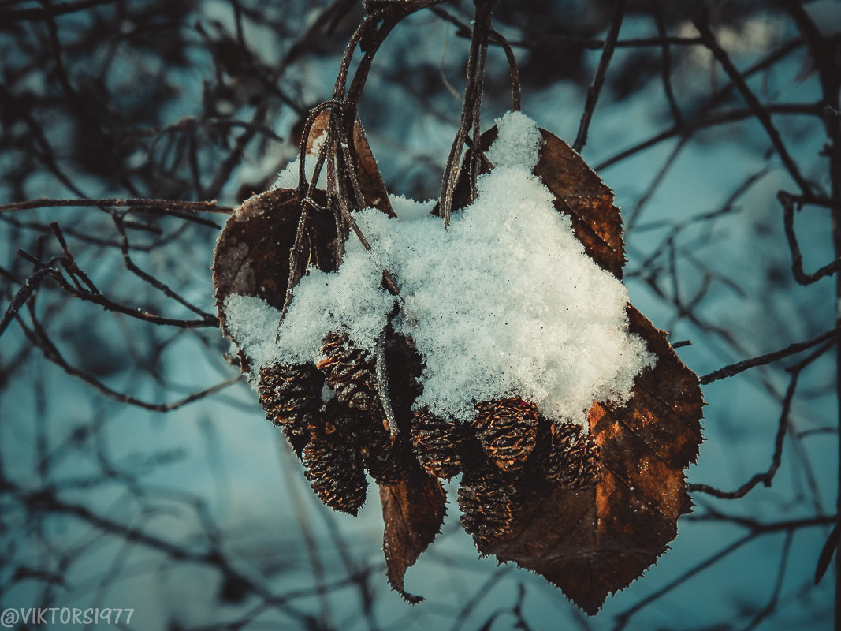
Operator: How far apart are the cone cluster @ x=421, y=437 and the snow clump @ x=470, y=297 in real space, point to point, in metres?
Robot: approx. 0.021 meters
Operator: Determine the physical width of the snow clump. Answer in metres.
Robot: approx. 0.058 meters
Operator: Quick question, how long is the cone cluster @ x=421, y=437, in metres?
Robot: approx. 0.049 meters
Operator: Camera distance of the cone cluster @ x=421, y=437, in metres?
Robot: approx. 0.082 meters
